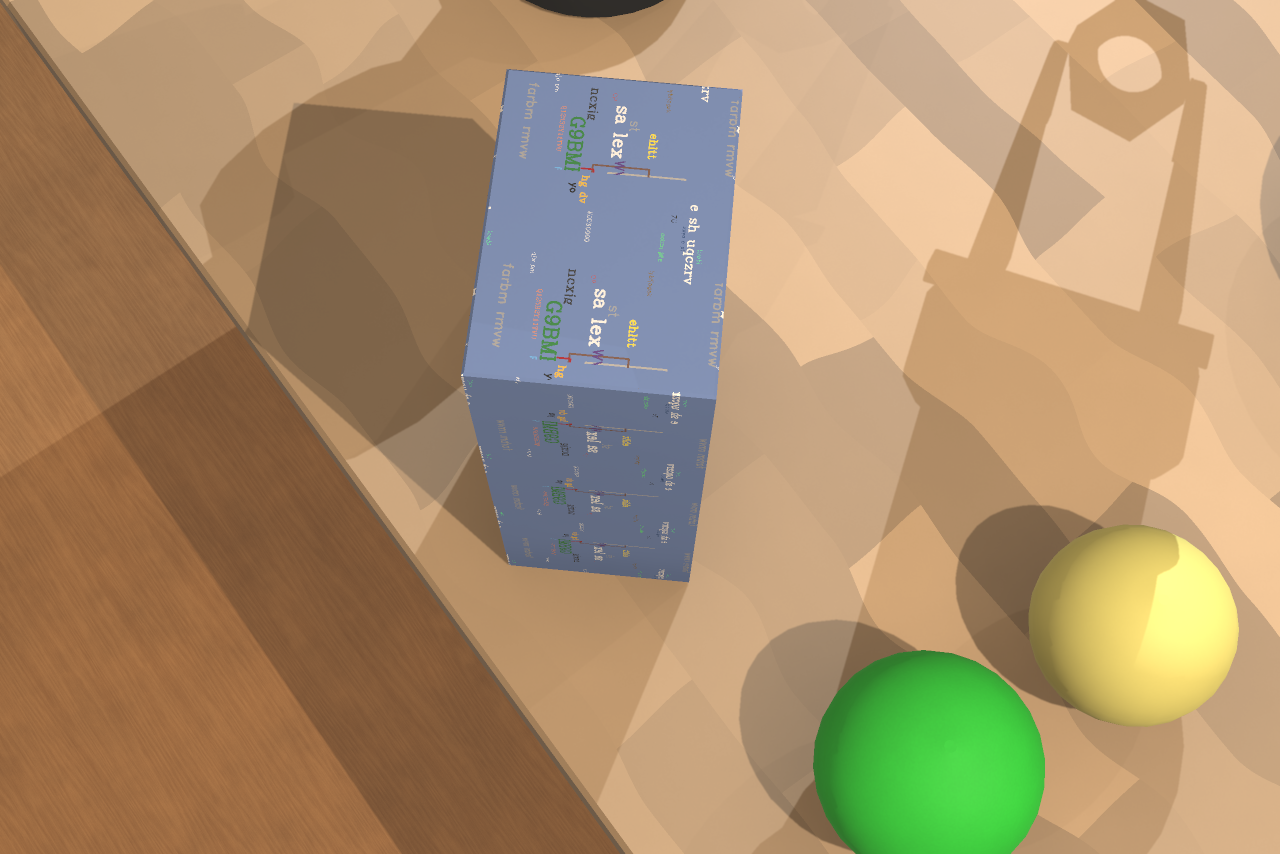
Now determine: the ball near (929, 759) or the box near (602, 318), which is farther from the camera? the ball
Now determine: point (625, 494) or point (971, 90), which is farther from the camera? point (971, 90)
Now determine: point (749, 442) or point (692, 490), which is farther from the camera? point (749, 442)
